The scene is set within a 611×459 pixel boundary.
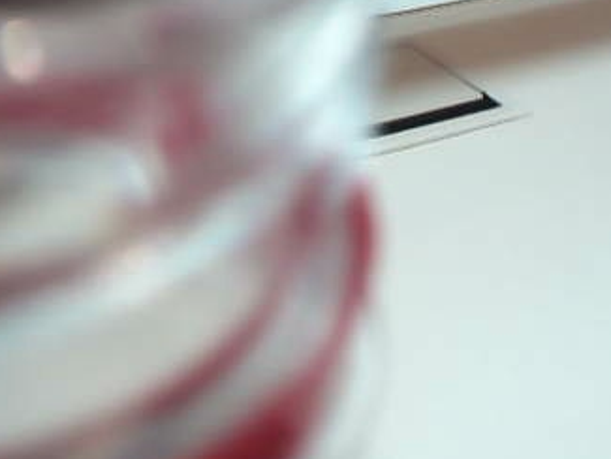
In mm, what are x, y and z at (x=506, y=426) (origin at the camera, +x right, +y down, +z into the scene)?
(72, 71, 305)

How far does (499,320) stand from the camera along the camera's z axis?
35.3 cm

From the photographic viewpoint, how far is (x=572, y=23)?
62.0cm

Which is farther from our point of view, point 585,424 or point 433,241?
point 433,241

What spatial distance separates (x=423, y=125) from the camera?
489mm

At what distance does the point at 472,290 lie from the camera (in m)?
0.368

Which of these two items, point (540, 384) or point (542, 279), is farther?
point (542, 279)

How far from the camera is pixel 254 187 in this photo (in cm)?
41.7

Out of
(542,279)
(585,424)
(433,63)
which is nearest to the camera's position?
(585,424)

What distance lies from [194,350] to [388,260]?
10.4 centimetres

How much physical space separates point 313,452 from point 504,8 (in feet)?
1.457

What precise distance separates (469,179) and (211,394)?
19.9cm

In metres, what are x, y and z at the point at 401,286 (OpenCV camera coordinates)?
(0.041, 0.025, 0.368)

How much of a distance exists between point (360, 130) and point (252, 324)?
17.3 centimetres

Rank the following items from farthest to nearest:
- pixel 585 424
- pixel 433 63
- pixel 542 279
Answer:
1. pixel 433 63
2. pixel 542 279
3. pixel 585 424

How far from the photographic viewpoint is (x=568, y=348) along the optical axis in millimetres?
341

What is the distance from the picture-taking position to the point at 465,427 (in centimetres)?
30.3

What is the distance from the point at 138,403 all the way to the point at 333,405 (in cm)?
7.0

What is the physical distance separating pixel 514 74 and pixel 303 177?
0.190m

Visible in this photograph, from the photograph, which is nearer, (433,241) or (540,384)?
(540,384)

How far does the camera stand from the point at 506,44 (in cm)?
58.5

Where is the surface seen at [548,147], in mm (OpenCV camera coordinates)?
(133, -45, 473)

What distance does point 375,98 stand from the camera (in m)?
0.513
